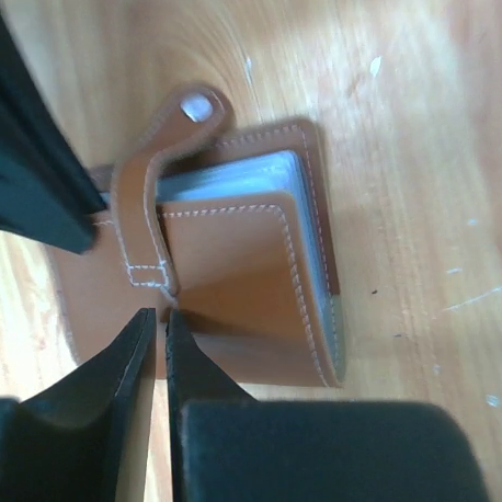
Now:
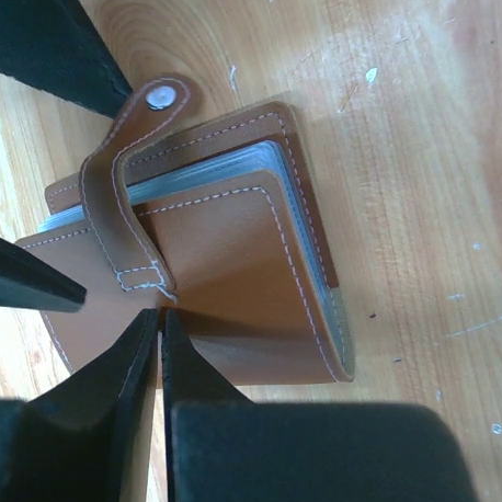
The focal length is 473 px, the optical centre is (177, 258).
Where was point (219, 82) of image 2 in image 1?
[235, 74]
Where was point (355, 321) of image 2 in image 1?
[357, 298]
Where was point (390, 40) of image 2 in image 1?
[392, 32]
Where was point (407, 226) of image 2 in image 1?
[407, 204]
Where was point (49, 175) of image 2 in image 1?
hidden
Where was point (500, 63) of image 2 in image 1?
[491, 53]
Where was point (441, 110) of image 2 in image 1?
[438, 96]
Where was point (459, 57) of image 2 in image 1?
[455, 48]
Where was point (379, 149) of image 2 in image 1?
[382, 133]
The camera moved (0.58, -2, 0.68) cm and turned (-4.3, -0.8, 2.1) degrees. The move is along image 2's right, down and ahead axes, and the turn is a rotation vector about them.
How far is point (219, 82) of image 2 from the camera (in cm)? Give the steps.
Match in image 1: (235, 74)
Lens distortion: small
Without the rotation = (235, 74) rotated by (4.3, 0.8, -2.1) degrees = (236, 29)
Shift in y = 29 - 82 = -53 px
Pixels from centre = 29 - 258 = -229 px
Depth = (focal length · move down - pixels from centre · move ahead) / shift = (473 · (-2) - (-229) · 0.68) / (-53) = (-946 - (-155.72)) / (-53) = -790.28 / (-53) = 14.9 cm
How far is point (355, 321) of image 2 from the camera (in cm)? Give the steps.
Match in image 1: (357, 298)
Lens distortion: small
Without the rotation = (357, 298) rotated by (4.3, 0.8, -2.1) degrees = (365, 256)
Shift in y = 256 - 321 = -65 px
Pixels from centre = 256 - 258 = -2 px
Depth = (focal length · move down - pixels from centre · move ahead) / shift = (473 · (-2) - (-2) · 0.68) / (-65) = (-946 - (-1.36)) / (-65) = -944.64 / (-65) = 14.5 cm
